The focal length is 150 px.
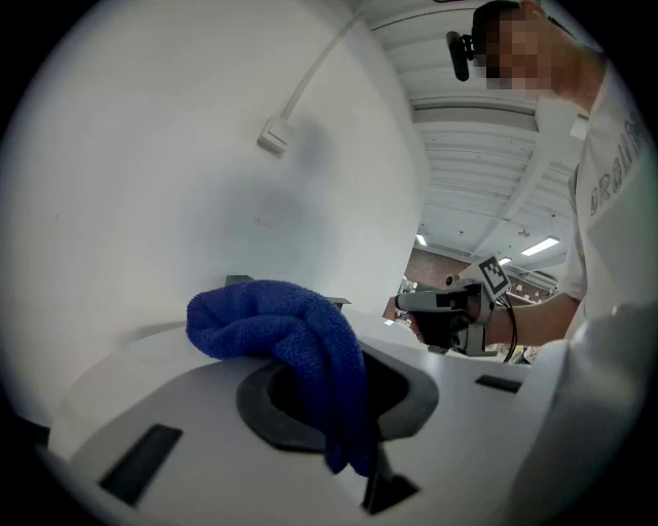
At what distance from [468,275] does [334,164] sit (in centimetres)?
60.5

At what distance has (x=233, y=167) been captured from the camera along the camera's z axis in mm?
337

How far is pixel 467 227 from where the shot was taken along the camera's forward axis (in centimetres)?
265.1

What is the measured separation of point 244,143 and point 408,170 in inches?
52.11

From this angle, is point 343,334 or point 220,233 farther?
point 220,233

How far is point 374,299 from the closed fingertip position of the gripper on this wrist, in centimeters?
135.4

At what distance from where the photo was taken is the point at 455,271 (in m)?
4.340

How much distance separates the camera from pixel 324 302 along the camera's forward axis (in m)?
0.078

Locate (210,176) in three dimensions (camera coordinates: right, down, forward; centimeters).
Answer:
(-29.7, -21.2, 30.2)

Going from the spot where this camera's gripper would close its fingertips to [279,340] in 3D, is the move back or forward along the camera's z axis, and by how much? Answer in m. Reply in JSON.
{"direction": "back", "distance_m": 0.038}

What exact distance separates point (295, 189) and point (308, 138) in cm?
19.8

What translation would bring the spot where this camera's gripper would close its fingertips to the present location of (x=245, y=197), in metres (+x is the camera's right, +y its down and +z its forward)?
(-0.245, -0.232, 0.277)

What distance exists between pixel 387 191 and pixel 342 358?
1106 mm

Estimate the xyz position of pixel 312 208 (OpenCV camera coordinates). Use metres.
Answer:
(-0.067, -0.204, 0.573)

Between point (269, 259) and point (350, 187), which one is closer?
point (269, 259)

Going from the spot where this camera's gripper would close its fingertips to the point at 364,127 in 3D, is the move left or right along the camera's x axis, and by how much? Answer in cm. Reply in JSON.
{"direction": "right", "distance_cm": 16.9}

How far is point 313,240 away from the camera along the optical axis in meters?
0.627

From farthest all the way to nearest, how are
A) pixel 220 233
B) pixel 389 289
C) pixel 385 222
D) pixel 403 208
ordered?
pixel 389 289
pixel 403 208
pixel 385 222
pixel 220 233

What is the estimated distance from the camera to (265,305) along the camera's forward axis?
0.263 ft

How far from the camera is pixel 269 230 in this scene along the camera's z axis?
0.477 m

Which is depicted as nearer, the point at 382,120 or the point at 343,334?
the point at 343,334

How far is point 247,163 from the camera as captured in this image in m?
0.358

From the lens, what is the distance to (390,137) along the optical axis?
2.698ft

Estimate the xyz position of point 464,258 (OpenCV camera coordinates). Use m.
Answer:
(4.330, -0.087, 4.070)

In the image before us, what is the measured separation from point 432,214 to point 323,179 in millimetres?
3272

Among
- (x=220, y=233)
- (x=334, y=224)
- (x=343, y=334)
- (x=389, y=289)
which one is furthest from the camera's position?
(x=389, y=289)

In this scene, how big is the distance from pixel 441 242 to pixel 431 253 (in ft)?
2.059
